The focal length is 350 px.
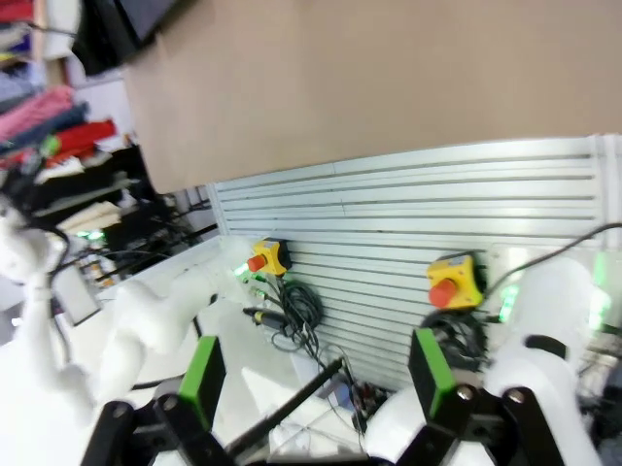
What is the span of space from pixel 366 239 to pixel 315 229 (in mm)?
140

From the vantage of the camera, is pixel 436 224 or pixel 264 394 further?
pixel 264 394

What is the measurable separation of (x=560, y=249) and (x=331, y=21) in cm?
46.6

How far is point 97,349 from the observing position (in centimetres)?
95.5

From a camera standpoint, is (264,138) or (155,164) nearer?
(264,138)

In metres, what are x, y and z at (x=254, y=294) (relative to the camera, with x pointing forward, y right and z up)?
(0.984, -0.161, -0.152)

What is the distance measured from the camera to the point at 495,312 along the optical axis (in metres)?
0.543

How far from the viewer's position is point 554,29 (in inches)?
9.44

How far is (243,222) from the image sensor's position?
0.996 metres

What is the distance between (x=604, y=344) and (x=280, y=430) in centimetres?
109.2

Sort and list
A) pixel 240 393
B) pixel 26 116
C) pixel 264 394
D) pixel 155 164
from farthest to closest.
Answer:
pixel 26 116 > pixel 240 393 > pixel 264 394 > pixel 155 164

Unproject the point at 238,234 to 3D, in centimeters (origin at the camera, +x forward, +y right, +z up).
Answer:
(103.8, -21.6, 2.0)

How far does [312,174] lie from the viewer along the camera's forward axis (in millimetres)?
734

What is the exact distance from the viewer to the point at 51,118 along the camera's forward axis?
1495 mm

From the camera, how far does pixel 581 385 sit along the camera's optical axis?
0.462 metres

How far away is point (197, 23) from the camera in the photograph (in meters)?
0.574

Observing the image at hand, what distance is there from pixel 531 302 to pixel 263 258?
0.625 meters

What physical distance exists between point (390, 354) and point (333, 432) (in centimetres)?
37.3

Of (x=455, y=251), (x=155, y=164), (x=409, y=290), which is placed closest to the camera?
(x=455, y=251)

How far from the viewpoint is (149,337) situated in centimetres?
77.7

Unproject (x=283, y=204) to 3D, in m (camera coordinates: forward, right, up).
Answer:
(0.843, -0.066, 0.089)

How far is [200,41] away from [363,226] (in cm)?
49.8

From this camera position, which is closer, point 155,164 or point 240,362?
point 155,164
